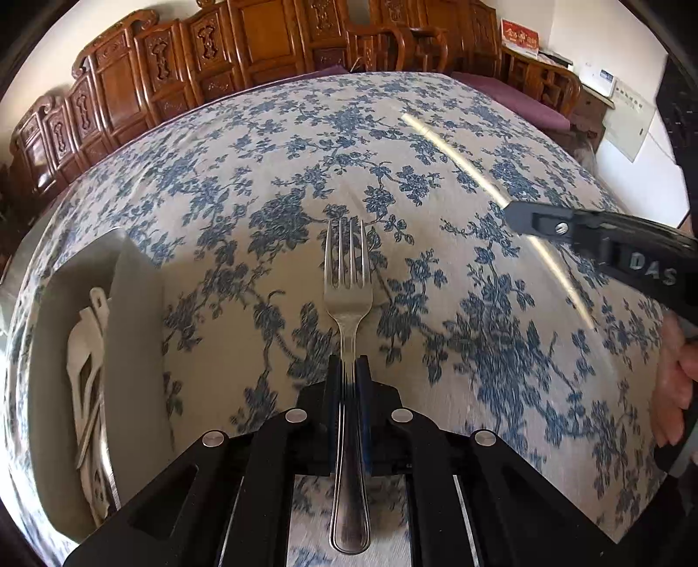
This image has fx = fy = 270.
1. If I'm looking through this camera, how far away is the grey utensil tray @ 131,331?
The depth is 114 mm.
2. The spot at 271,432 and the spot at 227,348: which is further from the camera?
It's the spot at 227,348.
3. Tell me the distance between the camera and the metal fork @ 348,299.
152 mm.
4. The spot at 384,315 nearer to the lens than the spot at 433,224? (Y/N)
Y
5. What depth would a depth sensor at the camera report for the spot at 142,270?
Depth: 142 mm.
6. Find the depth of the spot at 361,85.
The camera is 377 mm from the spot at 361,85.
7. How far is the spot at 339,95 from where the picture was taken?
About 348 mm.
